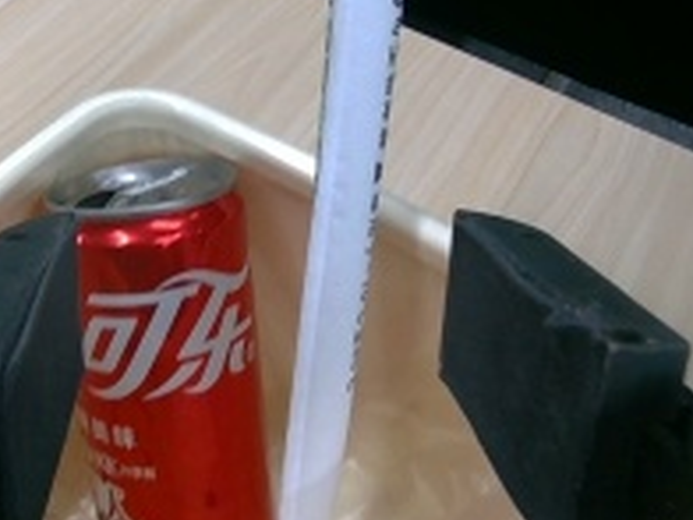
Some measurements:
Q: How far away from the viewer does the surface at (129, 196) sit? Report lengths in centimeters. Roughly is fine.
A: 19
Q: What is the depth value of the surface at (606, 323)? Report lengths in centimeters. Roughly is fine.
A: 8
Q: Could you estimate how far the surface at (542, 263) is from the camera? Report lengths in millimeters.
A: 93
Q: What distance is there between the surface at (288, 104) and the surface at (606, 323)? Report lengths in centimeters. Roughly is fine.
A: 37
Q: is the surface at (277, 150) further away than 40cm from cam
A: No.
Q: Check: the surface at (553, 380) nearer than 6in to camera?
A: Yes.
